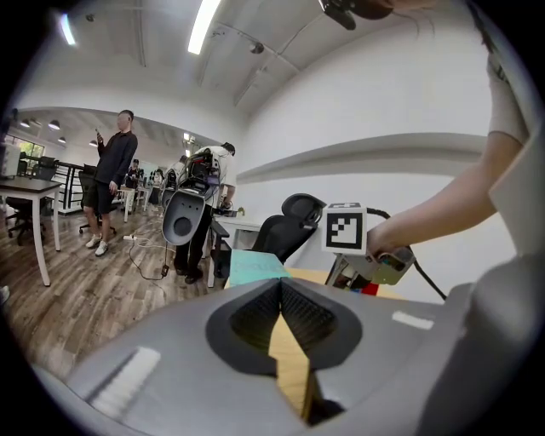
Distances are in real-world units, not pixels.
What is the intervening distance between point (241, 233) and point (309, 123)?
5.553 ft

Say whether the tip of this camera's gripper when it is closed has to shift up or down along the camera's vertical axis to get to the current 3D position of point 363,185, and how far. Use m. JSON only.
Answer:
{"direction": "up", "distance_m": 0.256}

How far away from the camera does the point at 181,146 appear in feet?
12.158

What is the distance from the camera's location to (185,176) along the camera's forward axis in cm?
97.0

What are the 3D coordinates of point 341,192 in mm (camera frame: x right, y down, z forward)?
(480, -174, 842)

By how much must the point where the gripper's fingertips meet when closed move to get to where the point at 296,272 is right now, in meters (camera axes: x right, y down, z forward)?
(0.076, 0.154, 0.342)

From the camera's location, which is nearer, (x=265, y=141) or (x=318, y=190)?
(x=318, y=190)

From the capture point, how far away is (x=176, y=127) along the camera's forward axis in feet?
5.984

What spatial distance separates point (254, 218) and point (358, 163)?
1.410 meters

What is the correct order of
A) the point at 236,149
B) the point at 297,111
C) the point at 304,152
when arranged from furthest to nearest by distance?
the point at 236,149
the point at 297,111
the point at 304,152

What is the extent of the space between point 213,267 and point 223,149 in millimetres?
1189

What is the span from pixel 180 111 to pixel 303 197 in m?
3.020

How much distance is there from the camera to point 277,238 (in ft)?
2.284

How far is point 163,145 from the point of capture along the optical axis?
10.938ft

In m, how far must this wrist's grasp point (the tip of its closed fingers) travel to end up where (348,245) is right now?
0.109

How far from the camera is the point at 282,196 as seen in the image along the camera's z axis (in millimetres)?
1377

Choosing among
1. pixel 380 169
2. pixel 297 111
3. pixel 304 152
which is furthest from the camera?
pixel 297 111

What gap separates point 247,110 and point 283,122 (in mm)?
1873

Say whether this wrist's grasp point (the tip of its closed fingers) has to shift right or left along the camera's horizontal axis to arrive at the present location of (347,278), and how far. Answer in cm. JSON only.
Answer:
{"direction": "right", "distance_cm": 10.7}

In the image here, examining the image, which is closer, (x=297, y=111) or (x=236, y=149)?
(x=297, y=111)

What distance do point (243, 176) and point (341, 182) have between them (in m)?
1.866

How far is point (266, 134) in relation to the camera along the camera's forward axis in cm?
163.3

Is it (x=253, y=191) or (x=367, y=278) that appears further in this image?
(x=253, y=191)

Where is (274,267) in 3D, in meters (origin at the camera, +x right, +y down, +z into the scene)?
(0.001, 0.161, 0.383)

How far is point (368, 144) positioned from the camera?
62.8cm

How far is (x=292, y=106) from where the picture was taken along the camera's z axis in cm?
126.1

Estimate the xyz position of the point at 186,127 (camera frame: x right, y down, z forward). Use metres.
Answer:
(-1.720, -1.759, 1.930)
